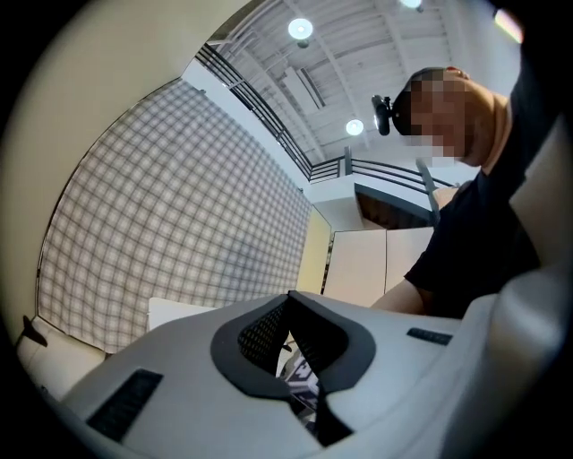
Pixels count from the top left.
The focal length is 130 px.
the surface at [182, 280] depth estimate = 0.62 metres
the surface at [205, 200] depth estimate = 0.76 metres
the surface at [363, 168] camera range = 3.01 metres
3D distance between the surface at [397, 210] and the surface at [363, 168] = 1.30 metres
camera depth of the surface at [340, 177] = 3.07 metres
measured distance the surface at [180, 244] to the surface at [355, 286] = 2.25 metres
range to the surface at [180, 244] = 0.64 metres
